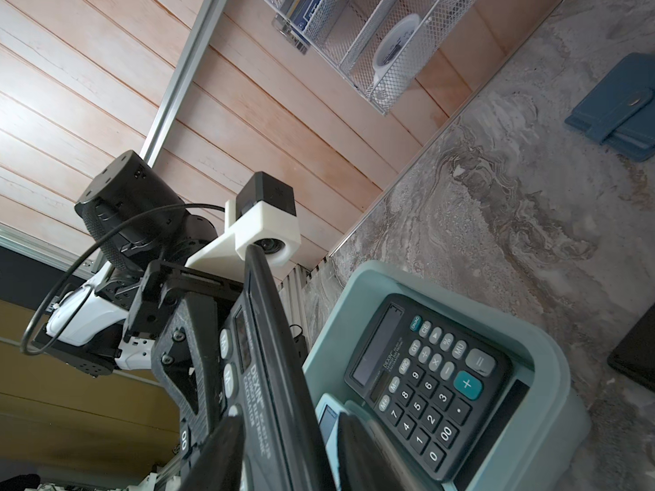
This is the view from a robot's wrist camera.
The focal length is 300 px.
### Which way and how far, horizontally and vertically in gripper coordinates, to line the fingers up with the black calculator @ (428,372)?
12.9 centimeters right, 12.7 centimeters down

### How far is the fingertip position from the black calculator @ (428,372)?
23.3 centimeters

